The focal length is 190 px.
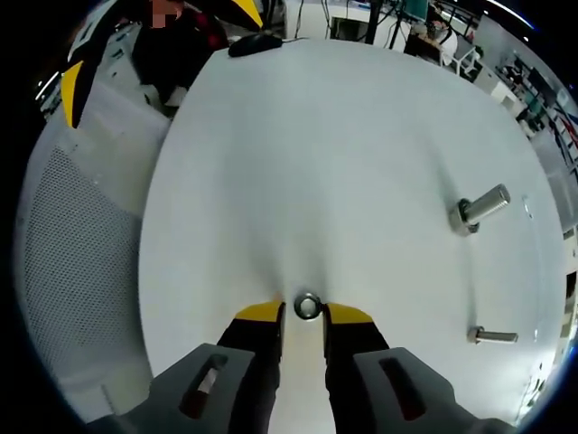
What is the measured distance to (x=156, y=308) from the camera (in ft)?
0.378

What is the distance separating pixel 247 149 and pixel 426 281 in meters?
0.190

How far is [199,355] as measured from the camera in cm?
4.7

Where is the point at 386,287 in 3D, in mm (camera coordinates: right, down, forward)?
(66, 48, 122)

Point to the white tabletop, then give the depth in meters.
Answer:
(316, 163), 0.157 meters

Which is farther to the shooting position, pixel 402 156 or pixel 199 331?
pixel 402 156

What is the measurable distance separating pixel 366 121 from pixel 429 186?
9.4 centimetres

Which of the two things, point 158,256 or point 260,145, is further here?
point 260,145

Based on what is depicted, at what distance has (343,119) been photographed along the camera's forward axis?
0.176 m

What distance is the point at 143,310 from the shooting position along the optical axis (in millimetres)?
113

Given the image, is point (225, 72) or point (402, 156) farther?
point (225, 72)

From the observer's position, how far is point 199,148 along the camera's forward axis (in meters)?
0.167

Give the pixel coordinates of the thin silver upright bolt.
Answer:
[491,335]

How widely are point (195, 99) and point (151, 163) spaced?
10.9 cm

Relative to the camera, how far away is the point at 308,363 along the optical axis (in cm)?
10.4

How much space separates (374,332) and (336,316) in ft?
0.071

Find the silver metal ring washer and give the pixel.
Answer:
[307,306]

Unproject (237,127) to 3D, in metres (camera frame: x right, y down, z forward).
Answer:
(-0.059, -0.097, 0.175)

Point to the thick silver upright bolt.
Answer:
(478, 207)

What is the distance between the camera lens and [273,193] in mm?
147

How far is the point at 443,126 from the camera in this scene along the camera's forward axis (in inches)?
7.27
